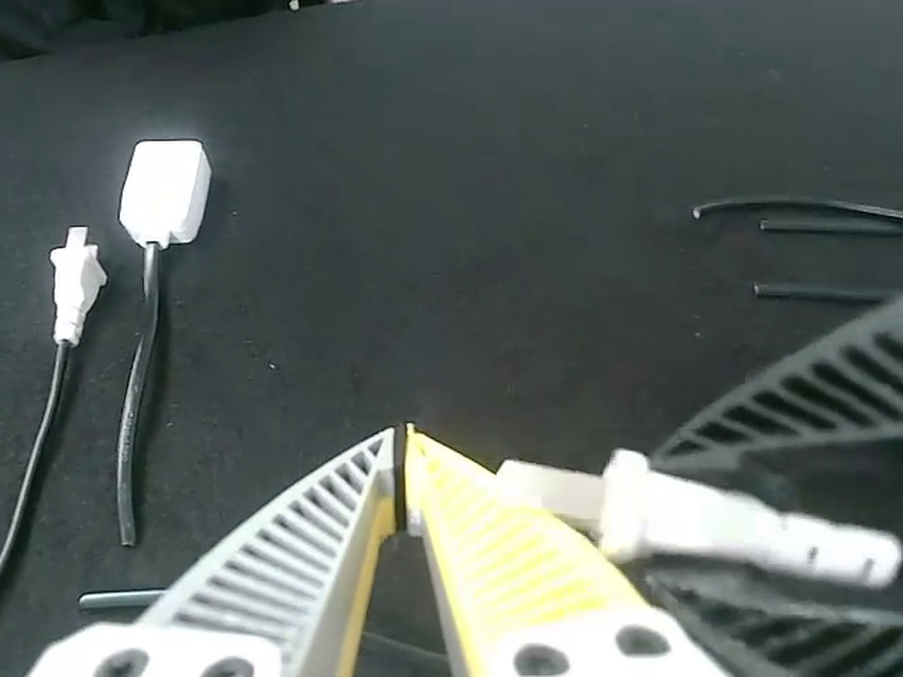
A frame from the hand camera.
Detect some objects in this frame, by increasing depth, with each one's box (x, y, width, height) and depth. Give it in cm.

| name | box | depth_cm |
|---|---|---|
| black cable | [78, 588, 371, 79] | 20.8 |
| black cable | [0, 341, 72, 236] | 25.6 |
| black cable | [117, 243, 44, 303] | 25.6 |
| black cable | [753, 282, 150, 23] | 28.5 |
| black cable | [759, 217, 144, 20] | 31.0 |
| black cable | [691, 195, 212, 26] | 31.3 |

